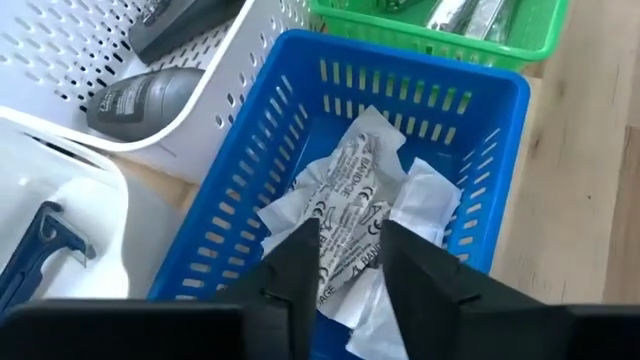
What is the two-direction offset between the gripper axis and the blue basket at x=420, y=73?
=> 3.3 centimetres right; 5.2 centimetres up
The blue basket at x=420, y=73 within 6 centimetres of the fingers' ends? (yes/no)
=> No
